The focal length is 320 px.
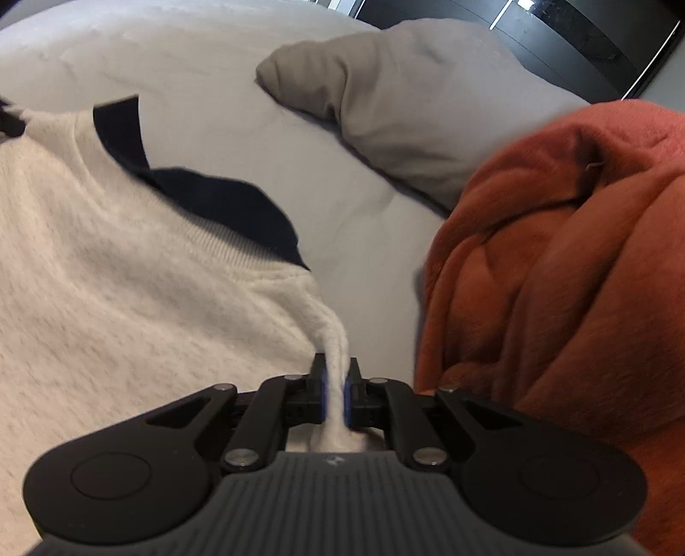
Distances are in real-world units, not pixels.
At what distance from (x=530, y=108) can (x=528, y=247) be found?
214 mm

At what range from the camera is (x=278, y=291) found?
0.141 meters

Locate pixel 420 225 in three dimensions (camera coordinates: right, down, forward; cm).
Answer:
(7.2, -5.9, 26.9)

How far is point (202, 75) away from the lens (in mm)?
275

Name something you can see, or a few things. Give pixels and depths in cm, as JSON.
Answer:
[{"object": "cream sweater", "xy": [128, 307], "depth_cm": 12.1}, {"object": "orange garment", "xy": [556, 278], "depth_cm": 10.1}]

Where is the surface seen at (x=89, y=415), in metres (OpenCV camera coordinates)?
(-0.106, 0.053, 0.096)

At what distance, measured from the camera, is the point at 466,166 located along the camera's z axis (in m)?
0.241

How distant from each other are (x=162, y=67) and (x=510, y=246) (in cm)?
40.4

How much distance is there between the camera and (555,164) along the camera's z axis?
16.2 centimetres

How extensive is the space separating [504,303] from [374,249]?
0.111 meters

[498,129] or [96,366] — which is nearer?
[96,366]

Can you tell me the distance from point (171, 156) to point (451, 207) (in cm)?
24.1

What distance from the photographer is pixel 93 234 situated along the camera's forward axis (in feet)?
0.390

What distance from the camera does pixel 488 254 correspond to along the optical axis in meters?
0.167

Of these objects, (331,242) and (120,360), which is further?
(331,242)

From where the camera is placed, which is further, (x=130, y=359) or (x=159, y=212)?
(x=159, y=212)

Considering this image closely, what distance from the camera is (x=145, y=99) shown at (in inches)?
8.79

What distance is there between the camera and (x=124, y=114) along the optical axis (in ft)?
0.516
